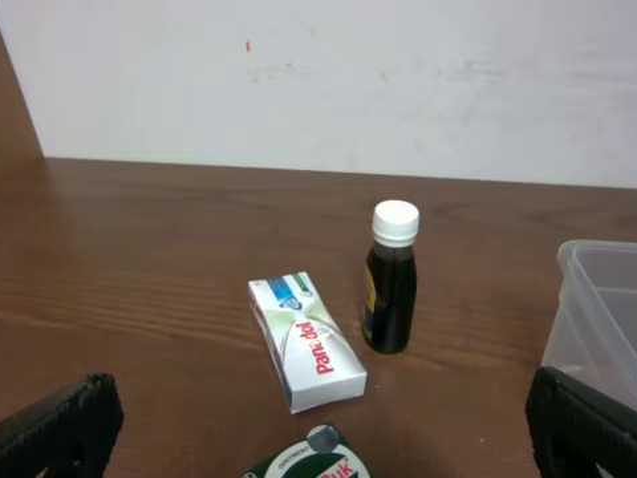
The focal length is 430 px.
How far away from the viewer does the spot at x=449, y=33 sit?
0.487 metres
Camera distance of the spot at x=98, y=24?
0.530 metres
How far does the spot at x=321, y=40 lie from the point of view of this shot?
0.505 metres
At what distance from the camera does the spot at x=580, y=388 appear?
0.080 metres
